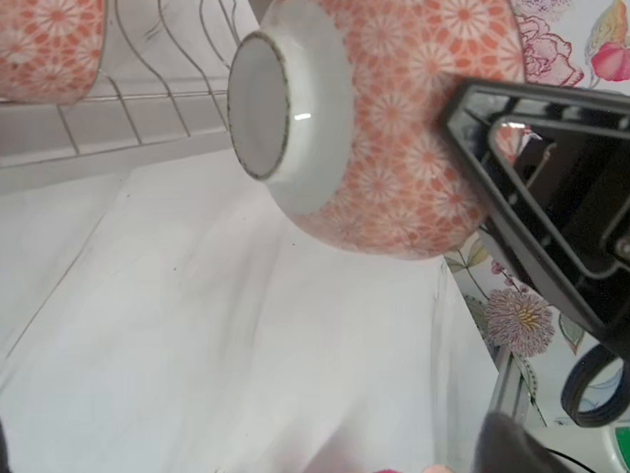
Please report the distance between the lens and pixel (315, 74).
1: 7.6 cm
2: 14.7 cm
Answer:
2
Please report the distance between the lens and the patterned bowl at (375, 94).
1: 28.6 cm
2: 14.0 cm
Answer:
2
Please report the distance between the lens and pixel (343, 303).
1: 22.5 cm
2: 11.7 cm
3: 43.4 cm
4: 83.5 cm
Answer:
3
Please report the distance between the lens and pixel (447, 199).
1: 7.6 cm
2: 15.6 cm
3: 32.3 cm
Answer:
2
Please report the distance between the lens and pixel (475, 310).
1: 45.2 cm
2: 74.5 cm
Answer:
2
